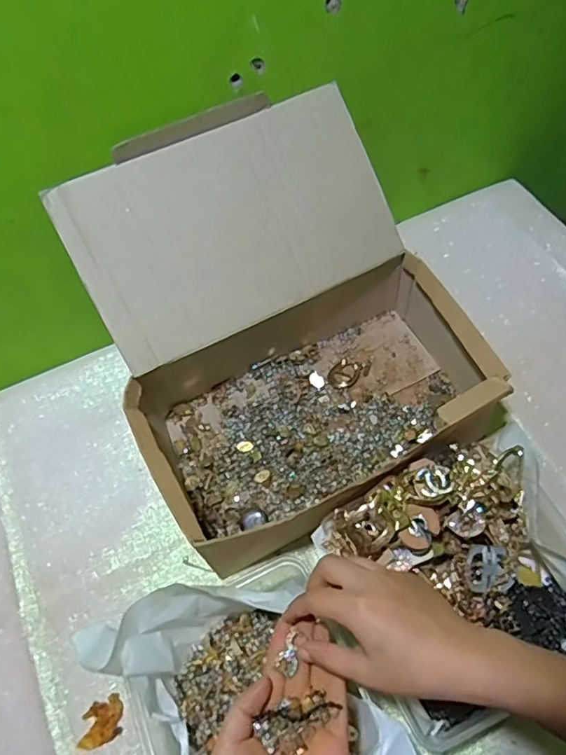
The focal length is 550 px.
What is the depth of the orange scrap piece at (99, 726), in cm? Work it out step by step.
Edges: (111, 693), (99, 747)
True size ≈ 4.8 cm
Apparent size = sqrt((111 - 99)^2 + (747 - 693)^2) = 55 px
Depth = focal length * true size / apparent size = 550 * 4.8 / 55 = 48.0 cm
